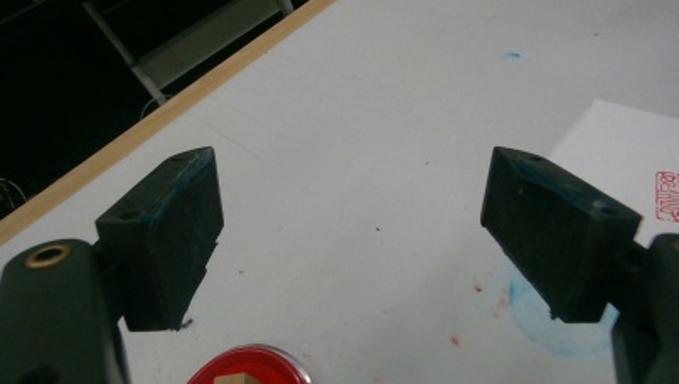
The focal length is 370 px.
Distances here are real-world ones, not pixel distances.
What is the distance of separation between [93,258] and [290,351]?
14.4cm

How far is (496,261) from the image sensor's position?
19.1cm

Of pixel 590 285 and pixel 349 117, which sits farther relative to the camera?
pixel 349 117

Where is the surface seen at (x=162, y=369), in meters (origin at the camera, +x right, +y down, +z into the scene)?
(-0.101, 0.102, 0.204)

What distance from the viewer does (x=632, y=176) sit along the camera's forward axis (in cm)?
20.0

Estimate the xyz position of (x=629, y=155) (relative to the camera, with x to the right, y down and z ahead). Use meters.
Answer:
(0.164, -0.020, 0.208)

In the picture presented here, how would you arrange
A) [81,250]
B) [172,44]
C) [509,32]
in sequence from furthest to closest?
[172,44], [509,32], [81,250]

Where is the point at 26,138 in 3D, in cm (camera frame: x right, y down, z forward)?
(-122.5, -20.7, 138.8)

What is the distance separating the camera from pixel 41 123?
55.00 inches

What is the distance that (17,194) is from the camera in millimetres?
1402

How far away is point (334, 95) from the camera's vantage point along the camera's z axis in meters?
0.34

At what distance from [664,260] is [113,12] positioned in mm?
1644

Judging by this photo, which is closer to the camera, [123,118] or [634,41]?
[634,41]

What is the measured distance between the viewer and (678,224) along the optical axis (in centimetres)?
17.7

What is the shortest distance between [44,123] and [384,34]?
62.50 inches

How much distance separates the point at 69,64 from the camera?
136.3 centimetres

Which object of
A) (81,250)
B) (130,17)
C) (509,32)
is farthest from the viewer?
(130,17)

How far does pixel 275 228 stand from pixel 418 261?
10.0cm

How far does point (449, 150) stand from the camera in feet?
0.82

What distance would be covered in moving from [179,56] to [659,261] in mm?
1710

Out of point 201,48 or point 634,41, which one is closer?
point 634,41

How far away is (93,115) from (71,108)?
0.08 metres

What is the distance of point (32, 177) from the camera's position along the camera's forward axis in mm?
1452
